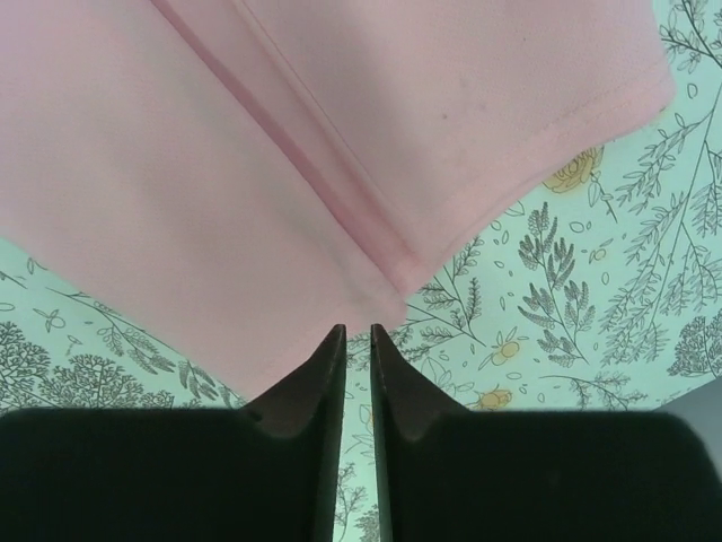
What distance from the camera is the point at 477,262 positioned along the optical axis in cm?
21.1

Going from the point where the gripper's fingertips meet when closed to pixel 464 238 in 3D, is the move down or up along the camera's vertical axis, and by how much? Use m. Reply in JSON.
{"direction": "up", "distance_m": 0.036}

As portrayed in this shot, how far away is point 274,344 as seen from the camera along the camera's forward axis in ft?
0.676

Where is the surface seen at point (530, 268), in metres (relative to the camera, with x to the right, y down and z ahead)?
(0.083, -0.004, 0.218)

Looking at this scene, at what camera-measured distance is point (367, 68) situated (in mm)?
160

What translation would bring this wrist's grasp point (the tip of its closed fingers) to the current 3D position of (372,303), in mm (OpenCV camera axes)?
(7, -7, 52)

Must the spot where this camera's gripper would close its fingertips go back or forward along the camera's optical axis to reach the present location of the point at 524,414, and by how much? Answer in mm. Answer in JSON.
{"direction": "back", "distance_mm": 116}

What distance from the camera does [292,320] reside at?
0.659ft

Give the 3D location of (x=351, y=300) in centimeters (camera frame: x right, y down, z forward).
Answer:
(-0.5, 1.1, 20.0)

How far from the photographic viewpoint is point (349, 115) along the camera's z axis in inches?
6.57

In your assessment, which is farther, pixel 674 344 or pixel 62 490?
pixel 674 344

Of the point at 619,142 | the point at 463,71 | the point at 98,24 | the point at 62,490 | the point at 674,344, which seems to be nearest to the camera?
the point at 62,490

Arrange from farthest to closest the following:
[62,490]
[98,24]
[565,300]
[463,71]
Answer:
[565,300] → [463,71] → [98,24] → [62,490]

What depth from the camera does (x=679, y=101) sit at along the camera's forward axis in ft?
0.612

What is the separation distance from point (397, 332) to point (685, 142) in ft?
0.516

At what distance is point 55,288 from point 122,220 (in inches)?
1.84

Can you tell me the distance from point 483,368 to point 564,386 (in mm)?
60

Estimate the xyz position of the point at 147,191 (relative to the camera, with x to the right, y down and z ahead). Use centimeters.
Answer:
(-8.0, -3.1, 16.4)

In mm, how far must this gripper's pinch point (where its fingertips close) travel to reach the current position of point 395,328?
64

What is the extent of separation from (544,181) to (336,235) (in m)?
0.095

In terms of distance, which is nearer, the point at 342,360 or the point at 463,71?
the point at 342,360

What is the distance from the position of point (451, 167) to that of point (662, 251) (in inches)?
5.10

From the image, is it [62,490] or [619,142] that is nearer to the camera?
[62,490]

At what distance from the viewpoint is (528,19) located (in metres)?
0.159

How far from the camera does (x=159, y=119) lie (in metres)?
0.154

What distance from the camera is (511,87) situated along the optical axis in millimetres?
170

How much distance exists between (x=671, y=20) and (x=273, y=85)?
0.154 metres
